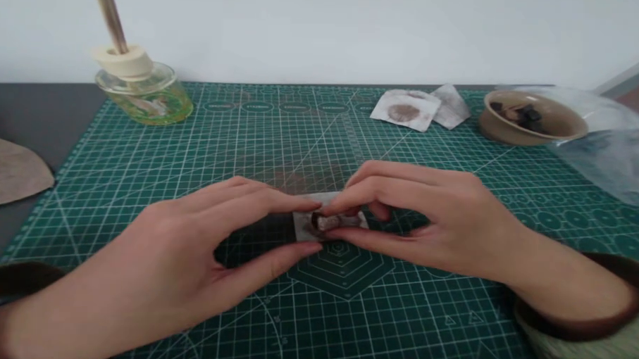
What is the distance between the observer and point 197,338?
5.32 inches

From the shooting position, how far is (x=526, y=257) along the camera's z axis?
12.6 cm

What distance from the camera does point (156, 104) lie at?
216 mm

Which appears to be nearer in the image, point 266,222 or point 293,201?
point 293,201

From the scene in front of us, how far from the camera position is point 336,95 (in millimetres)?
318

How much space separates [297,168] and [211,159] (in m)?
0.090

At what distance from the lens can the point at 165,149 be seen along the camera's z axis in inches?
8.78

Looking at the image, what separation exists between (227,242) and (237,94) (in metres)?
0.253

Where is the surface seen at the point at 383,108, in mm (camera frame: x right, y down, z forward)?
(83, -123, 293)

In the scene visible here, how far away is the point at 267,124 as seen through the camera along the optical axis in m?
0.265

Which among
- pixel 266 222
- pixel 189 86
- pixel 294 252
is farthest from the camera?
pixel 189 86

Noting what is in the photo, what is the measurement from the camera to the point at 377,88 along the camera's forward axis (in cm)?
34.3

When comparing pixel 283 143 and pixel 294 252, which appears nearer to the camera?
pixel 294 252

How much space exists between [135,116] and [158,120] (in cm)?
2.1

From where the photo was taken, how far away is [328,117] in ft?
0.942

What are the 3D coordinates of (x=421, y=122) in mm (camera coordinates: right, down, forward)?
(129, -95, 288)

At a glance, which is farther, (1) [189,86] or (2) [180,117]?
(1) [189,86]

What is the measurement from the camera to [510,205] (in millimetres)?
226

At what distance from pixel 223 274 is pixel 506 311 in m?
0.210

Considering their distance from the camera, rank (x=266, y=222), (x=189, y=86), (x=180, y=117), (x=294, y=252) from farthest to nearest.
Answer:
(x=189, y=86) > (x=180, y=117) > (x=266, y=222) > (x=294, y=252)

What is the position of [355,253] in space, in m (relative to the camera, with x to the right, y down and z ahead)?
(0.029, 0.081, 0.181)

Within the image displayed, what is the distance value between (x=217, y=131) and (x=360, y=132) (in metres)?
0.169

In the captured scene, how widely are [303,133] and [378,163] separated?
0.476 feet
